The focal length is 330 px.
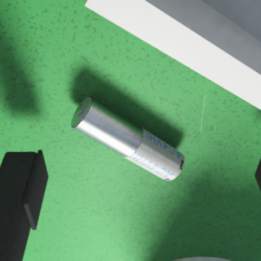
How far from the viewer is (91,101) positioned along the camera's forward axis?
0.122 metres

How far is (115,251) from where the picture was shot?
0.213 meters

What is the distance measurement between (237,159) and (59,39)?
9.7cm

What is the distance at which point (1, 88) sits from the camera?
0.127 metres

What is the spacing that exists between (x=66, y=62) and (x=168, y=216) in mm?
109

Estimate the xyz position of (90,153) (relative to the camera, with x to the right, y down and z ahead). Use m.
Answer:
(-0.019, 0.010, 0.152)

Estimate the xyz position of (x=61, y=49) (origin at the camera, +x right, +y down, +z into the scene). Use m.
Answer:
(-0.025, -0.029, 0.116)

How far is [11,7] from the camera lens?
10.6cm

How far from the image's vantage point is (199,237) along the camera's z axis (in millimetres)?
203

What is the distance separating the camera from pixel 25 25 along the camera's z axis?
11.0 cm

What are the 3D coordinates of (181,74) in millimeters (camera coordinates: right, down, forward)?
(19, -21, 124)

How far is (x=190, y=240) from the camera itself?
0.205m

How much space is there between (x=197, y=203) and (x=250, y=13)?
0.106 m

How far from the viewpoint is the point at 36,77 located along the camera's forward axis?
12.4 centimetres

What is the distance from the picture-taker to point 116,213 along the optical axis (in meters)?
0.184
